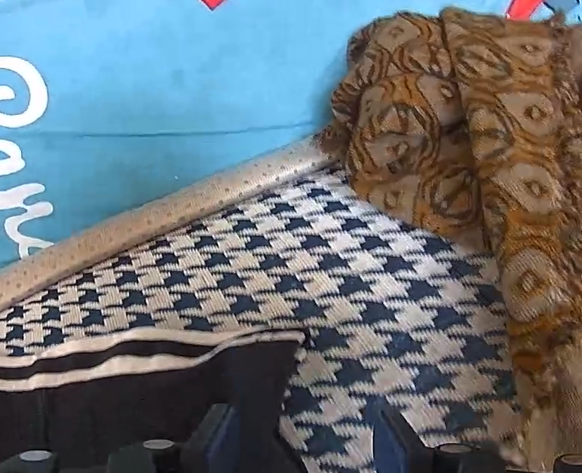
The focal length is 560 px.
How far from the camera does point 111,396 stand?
0.746 ft

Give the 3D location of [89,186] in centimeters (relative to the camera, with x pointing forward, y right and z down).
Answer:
(35.1, -13.1, -3.4)

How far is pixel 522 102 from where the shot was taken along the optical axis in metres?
0.256

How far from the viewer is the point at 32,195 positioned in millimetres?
338

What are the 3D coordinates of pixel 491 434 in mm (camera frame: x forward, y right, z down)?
(187, 73, 71)

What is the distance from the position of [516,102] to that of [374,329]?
0.131 m

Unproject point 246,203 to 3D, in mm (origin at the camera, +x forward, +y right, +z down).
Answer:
(350, -27, -21)

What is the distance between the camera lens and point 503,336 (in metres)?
0.221

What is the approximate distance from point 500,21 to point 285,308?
0.210 metres

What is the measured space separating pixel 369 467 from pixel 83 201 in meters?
0.254

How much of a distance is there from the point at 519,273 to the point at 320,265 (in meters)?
0.106

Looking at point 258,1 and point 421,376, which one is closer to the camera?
point 421,376

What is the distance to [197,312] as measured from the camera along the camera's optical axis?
0.889 ft

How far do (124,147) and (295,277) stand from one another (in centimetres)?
15.9

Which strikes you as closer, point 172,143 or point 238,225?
point 238,225

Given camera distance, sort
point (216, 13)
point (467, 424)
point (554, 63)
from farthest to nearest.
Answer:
point (216, 13)
point (554, 63)
point (467, 424)

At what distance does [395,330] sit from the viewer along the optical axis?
0.236 m

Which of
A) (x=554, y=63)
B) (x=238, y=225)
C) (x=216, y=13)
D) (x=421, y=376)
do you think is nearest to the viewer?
(x=421, y=376)

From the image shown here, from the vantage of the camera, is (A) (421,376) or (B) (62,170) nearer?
(A) (421,376)

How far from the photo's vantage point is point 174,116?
36.4cm

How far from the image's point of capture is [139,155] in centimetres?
36.0

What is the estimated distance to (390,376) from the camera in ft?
0.715

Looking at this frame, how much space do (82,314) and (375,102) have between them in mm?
195
